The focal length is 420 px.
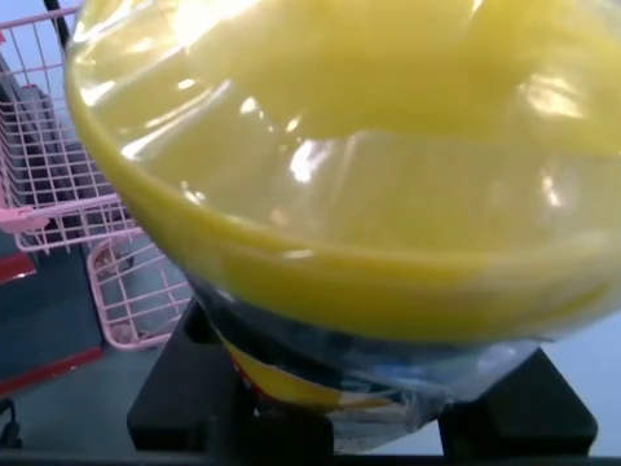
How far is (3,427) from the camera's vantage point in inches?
36.08

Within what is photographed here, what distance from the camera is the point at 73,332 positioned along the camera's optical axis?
38.33 inches

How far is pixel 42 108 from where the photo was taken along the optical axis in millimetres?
689

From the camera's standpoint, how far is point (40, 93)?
701mm

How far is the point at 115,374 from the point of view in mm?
991

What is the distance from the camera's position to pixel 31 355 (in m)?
0.938

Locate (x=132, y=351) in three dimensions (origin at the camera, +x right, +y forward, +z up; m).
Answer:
(-0.427, 1.019, -0.285)

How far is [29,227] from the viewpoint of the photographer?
1.449 ft

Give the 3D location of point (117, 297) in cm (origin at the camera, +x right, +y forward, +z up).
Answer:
(-48.4, 106.0, -16.1)

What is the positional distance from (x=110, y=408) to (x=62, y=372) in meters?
0.139

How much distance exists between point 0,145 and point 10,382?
2.108ft

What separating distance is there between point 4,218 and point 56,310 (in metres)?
0.647

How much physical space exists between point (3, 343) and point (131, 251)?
1.127 ft

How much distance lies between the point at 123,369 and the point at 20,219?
26.50 inches

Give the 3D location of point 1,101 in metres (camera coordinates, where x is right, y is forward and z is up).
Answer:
(-0.448, 0.612, 0.191)

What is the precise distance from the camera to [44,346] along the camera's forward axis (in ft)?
3.118

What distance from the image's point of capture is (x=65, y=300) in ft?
3.261
